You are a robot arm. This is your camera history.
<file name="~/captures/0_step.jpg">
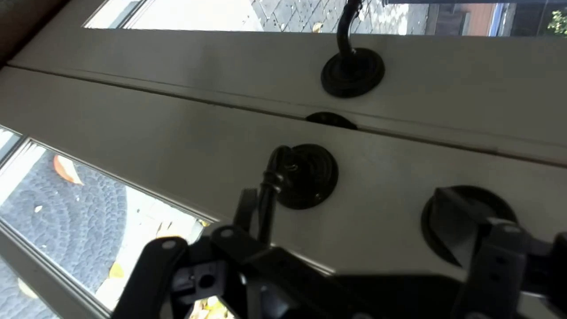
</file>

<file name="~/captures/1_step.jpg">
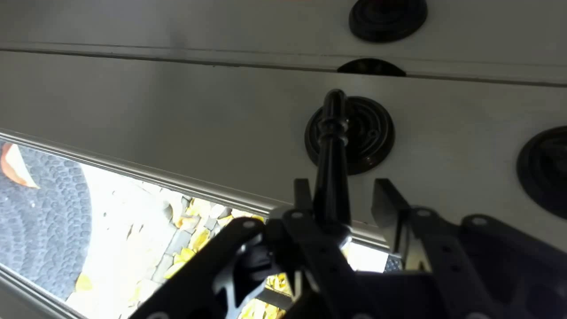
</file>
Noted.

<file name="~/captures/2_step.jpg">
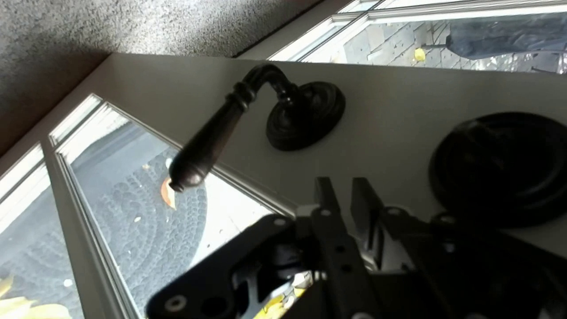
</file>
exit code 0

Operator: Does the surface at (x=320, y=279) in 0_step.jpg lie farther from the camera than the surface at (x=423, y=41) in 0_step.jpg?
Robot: no
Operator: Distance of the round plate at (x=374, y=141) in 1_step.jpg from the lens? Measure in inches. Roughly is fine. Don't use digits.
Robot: nine inches
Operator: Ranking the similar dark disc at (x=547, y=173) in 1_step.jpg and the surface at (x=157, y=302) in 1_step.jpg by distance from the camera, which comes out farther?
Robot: the similar dark disc at (x=547, y=173) in 1_step.jpg
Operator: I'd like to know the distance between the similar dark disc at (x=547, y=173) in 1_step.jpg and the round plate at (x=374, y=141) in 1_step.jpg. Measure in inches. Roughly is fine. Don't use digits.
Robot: four inches
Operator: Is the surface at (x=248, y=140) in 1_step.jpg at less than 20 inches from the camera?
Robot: yes
